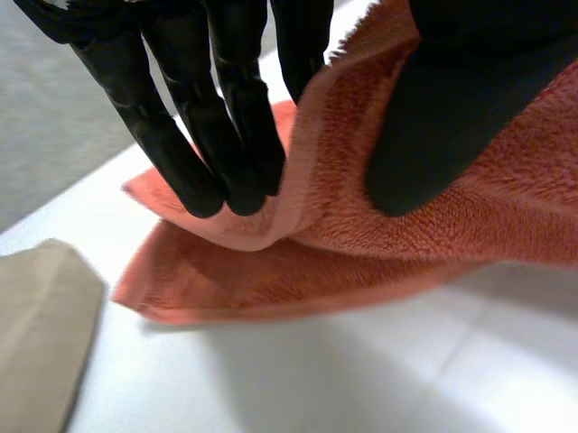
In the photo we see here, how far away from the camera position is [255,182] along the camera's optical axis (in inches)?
4.95

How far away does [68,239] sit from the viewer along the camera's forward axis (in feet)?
1.212

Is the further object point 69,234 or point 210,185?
point 69,234

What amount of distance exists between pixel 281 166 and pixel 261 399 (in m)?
0.089

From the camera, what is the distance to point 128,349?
189mm

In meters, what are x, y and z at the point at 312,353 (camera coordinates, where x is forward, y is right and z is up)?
(0.140, 0.009, -0.053)

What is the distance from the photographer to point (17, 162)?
1.528 feet

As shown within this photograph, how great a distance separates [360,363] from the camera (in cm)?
12.9

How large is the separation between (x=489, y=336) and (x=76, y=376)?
0.190 metres

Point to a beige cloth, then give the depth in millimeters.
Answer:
(45, 335), 180 millimeters

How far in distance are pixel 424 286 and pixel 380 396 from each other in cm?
4.6

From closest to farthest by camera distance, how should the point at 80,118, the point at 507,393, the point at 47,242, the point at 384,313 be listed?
the point at 507,393 < the point at 384,313 < the point at 47,242 < the point at 80,118

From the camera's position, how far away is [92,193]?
0.447m

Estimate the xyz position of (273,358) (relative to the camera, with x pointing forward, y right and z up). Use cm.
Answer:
(14.6, -0.7, -5.8)

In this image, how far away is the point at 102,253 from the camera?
0.314 meters

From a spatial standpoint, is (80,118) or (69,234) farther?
(80,118)

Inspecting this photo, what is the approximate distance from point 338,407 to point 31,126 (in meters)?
0.530

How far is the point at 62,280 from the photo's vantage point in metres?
0.209
